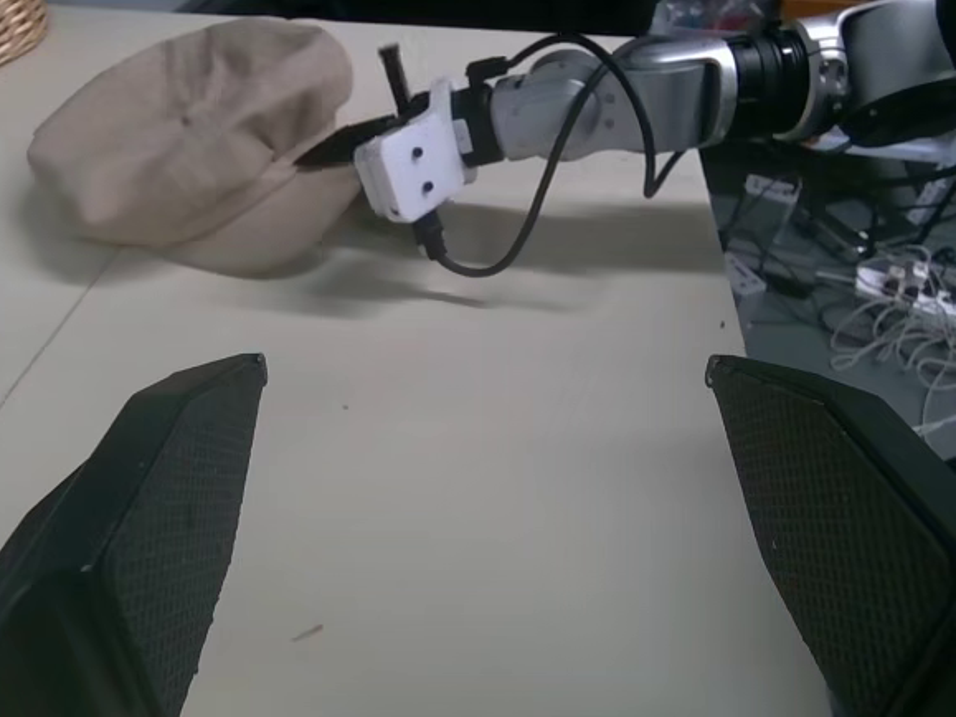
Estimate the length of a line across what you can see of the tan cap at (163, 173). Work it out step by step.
True span ≈ 18.0 cm
Edges: (66, 206), (334, 116)
Span in the image = √((334 − 66)² + (206 − 116)²) = 283 px
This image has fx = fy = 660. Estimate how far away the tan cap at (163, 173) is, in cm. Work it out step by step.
Depth = focal length × true span ÷ span in the image = 660 × 18.0 ÷ 283 = 42.0 cm
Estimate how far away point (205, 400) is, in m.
0.08
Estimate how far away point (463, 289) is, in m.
0.39
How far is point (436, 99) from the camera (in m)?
0.36
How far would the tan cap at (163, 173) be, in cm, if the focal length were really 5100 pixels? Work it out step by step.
Depth = focal length × true span ÷ span in the image = 5100 × 18.0 ÷ 283 = 324.4 cm
